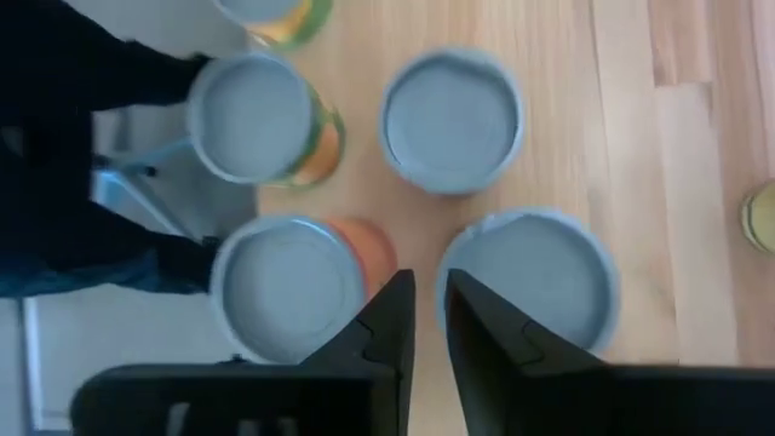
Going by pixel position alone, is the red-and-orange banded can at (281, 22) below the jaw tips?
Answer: No
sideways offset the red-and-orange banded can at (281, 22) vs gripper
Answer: Left: 7.4 cm
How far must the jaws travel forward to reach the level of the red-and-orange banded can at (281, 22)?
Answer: 15.0 cm
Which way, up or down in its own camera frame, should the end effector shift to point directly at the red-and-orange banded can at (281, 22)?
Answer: Up
